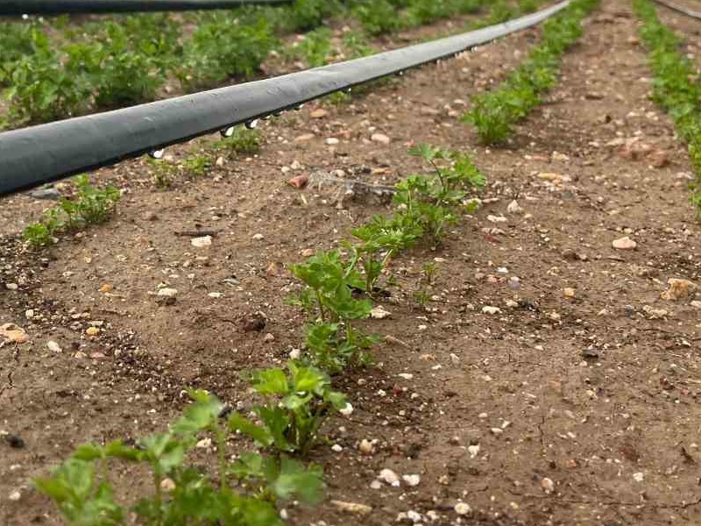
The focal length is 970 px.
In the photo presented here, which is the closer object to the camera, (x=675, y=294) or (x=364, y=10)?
(x=675, y=294)

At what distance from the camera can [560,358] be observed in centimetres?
289

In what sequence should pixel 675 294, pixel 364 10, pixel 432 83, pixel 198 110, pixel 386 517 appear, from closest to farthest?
pixel 386 517 → pixel 198 110 → pixel 675 294 → pixel 432 83 → pixel 364 10

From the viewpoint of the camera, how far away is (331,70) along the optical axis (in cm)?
368

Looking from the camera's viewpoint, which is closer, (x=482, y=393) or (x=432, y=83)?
(x=482, y=393)

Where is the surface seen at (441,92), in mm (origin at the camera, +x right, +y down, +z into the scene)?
(663, -1262, 7216)

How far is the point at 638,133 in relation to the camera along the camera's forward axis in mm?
6249

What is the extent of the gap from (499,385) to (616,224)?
70.0 inches

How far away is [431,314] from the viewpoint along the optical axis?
10.1 feet

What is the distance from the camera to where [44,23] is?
29.6 feet

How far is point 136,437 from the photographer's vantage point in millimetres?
2177

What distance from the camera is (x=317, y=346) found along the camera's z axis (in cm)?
240

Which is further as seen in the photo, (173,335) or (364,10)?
(364,10)

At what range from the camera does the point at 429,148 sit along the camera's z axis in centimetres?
396

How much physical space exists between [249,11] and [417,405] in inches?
272

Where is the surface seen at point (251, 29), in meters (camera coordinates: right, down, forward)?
(-0.70, -1.66, 6.73)

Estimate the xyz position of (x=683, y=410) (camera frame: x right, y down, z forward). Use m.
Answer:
(0.84, 0.37, 2.69)

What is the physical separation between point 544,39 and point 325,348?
27.8 feet

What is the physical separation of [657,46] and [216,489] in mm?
9010

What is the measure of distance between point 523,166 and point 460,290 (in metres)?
2.00

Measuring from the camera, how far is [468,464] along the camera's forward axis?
2.32 m

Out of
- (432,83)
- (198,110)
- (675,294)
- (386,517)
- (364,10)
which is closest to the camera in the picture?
(386,517)

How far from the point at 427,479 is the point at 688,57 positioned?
8.88m
